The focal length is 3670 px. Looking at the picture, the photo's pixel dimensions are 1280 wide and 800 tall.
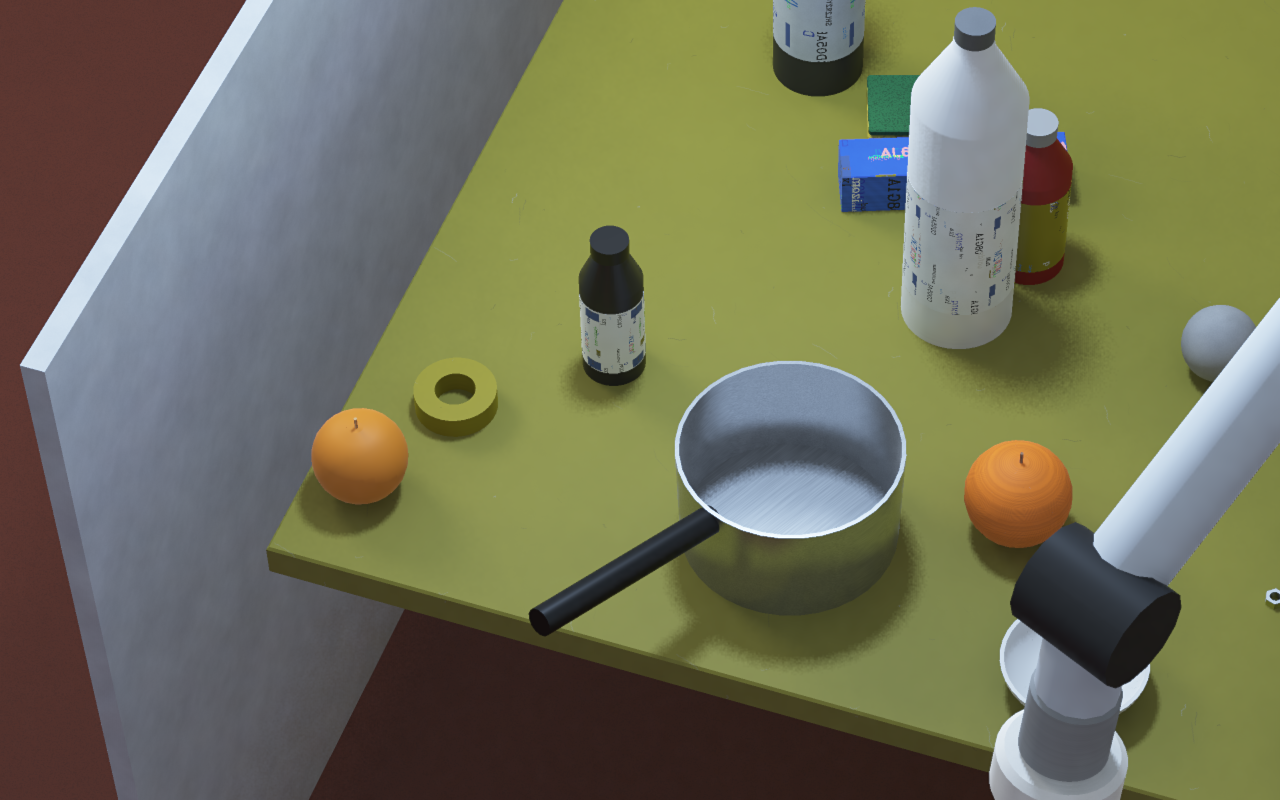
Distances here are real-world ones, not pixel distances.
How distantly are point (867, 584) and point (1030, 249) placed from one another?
33.7cm

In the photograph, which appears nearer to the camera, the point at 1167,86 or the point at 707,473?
the point at 707,473

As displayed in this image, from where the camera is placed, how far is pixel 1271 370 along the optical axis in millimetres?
2076

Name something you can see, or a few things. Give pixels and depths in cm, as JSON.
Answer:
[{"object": "ball", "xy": [1214, 339], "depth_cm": 280.6}, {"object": "bottle", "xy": [1043, 201], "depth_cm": 284.6}]

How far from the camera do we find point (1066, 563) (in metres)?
2.075

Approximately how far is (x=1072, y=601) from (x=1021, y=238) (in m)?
0.849

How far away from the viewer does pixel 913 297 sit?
286.0 centimetres

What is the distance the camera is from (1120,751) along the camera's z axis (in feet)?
7.171

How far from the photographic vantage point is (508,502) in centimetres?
278.5

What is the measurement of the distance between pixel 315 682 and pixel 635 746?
32.9 centimetres

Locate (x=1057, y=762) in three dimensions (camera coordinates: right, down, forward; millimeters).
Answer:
(245, 213, 2152)

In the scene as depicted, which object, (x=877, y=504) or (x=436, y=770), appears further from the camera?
(x=436, y=770)

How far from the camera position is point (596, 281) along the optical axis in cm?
278.0

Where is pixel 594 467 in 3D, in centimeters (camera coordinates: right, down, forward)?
(-3.5, 5.2, 280.5)

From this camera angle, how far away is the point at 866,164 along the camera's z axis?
295.2cm

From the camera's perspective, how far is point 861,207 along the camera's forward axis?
297.1 cm

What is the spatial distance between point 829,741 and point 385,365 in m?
0.879

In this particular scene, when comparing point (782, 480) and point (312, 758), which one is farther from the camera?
point (312, 758)
